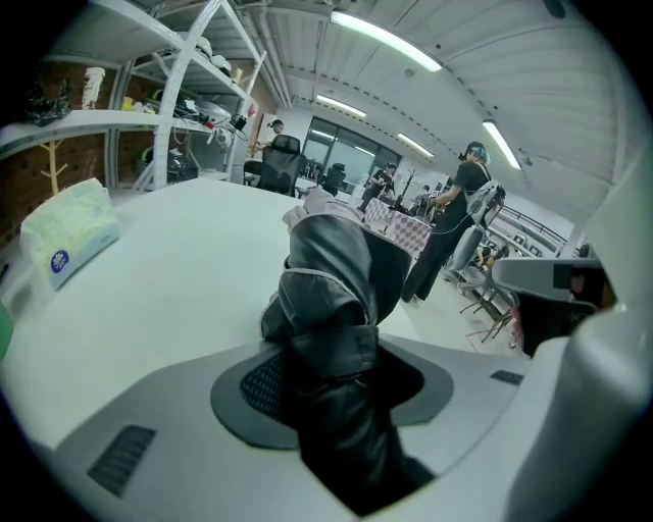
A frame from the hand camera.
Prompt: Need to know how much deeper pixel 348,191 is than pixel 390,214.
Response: 11.9 feet

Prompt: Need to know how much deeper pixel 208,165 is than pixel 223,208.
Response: 3.2 feet

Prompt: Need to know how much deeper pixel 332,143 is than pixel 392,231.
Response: 8.7 feet

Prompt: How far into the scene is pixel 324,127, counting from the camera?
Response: 13.6 feet

